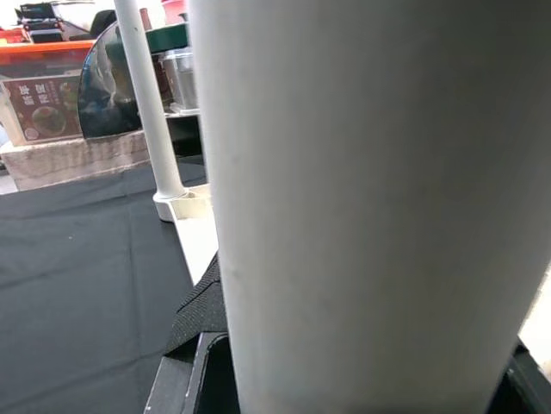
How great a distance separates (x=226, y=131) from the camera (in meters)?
0.046

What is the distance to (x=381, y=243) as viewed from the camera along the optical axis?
4.4cm

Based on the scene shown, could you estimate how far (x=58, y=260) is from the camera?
469 mm

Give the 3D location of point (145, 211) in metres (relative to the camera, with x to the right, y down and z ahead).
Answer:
(-0.219, 0.013, 0.580)

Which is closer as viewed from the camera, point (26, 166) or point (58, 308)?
point (58, 308)

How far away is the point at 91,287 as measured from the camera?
41.0 centimetres

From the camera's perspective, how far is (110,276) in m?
0.426

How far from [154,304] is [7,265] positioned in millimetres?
252

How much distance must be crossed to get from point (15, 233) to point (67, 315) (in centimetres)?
27.0

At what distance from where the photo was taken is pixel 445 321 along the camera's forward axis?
4.9 centimetres

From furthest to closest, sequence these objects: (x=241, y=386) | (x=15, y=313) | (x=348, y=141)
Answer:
1. (x=15, y=313)
2. (x=241, y=386)
3. (x=348, y=141)

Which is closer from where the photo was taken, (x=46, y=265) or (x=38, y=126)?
(x=46, y=265)

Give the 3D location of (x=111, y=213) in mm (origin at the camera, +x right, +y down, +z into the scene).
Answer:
(-279, 17, 587)

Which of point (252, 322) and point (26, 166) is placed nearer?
point (252, 322)

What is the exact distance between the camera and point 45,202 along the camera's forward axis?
64.9cm

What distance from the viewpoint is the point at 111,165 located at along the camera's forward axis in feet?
3.623

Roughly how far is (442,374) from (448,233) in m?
0.025

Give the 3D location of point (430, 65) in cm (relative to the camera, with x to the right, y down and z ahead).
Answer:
(1.6, -1.4, 3.6)

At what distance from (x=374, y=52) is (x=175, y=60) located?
863 mm

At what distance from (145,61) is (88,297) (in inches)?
12.17

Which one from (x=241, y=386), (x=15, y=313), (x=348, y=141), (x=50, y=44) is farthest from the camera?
(x=50, y=44)

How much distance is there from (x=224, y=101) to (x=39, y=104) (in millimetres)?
1218

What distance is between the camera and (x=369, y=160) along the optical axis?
0.041 metres
